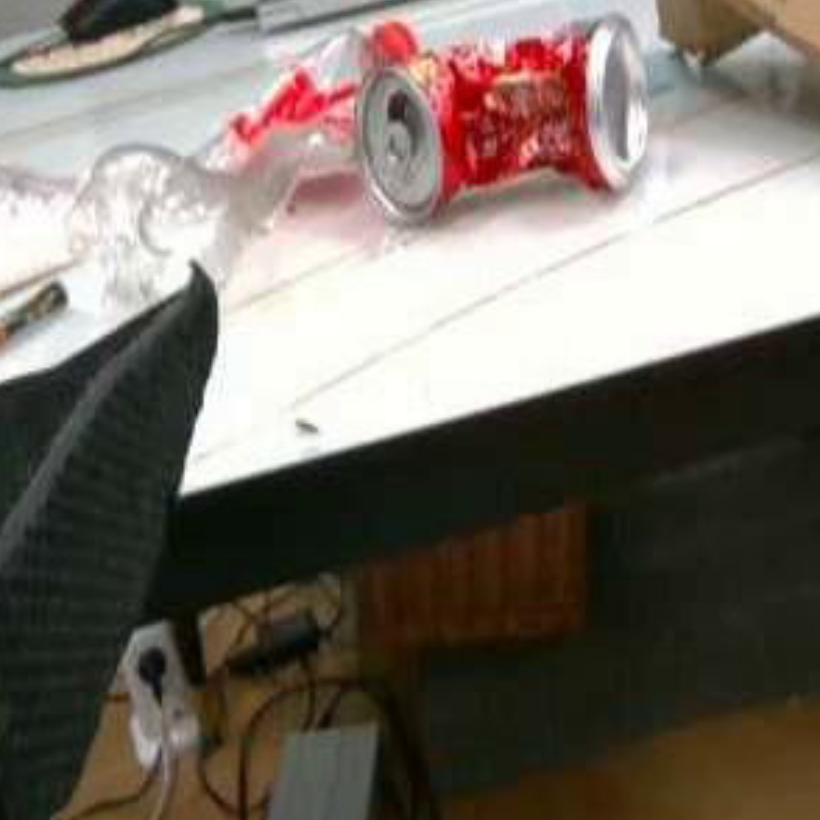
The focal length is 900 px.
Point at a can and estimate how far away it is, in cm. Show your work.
Location: (467, 115)
Edges: (359, 133), (645, 106)
Size in pixels = √((645 - 359)² + (133 - 106)²) = 287 px
Actual size ≈ 12.9 cm
Distance = focal length · actual size / size in pixels = 900 · 12.9 / 287 = 40.5 cm
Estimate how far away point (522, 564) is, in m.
1.135
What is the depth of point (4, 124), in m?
0.672
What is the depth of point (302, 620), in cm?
141.7
